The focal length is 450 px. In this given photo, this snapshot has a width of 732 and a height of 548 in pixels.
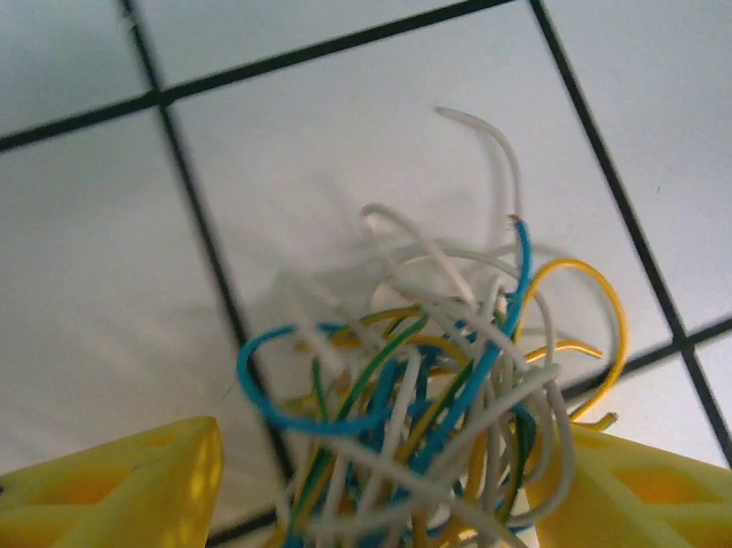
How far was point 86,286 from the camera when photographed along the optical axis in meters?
0.101

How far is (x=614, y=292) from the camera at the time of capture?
0.111 metres

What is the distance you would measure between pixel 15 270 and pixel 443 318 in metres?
0.095

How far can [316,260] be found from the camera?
10.6 centimetres

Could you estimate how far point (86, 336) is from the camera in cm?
10.0

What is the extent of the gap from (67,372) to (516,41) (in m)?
0.135

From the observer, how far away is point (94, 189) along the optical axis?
104mm

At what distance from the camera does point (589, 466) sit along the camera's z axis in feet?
0.235

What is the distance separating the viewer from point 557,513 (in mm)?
79

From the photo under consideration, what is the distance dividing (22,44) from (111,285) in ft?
0.204

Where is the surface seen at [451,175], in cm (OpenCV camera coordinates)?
(2.1, -2.4, 11.2)

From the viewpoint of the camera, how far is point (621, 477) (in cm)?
7.0

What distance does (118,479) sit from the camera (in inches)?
2.78

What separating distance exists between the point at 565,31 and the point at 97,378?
0.470 ft

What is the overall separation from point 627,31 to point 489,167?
0.056 m

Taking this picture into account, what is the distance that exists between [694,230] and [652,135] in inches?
1.06

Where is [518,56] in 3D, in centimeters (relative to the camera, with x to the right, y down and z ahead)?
(3.9, -5.6, 11.7)

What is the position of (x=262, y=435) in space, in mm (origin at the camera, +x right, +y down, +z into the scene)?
(-23, 36, 101)
